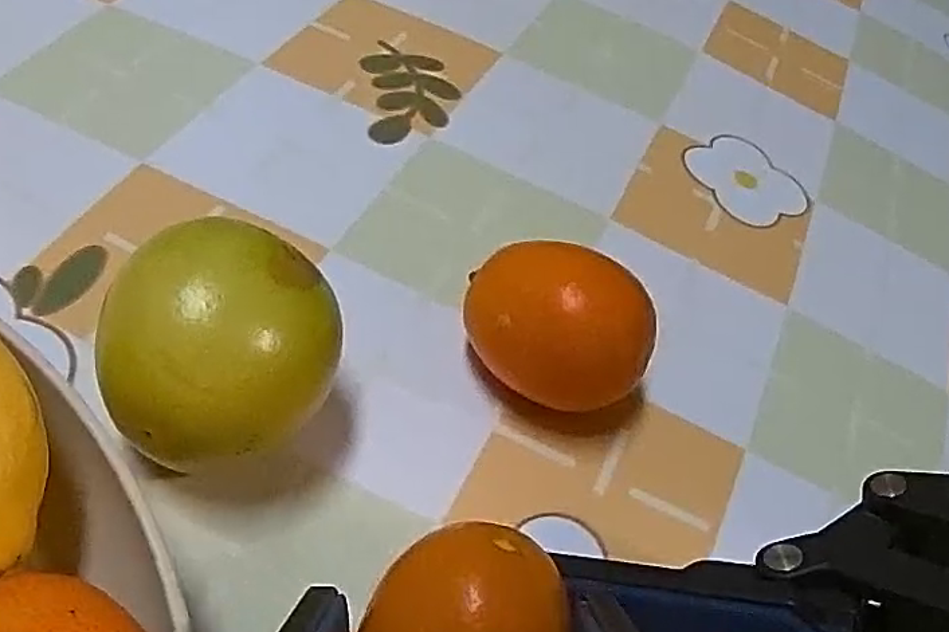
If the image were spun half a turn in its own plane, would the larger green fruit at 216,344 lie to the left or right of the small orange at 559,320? Right
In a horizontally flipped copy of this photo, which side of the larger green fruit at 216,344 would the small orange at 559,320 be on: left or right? Left
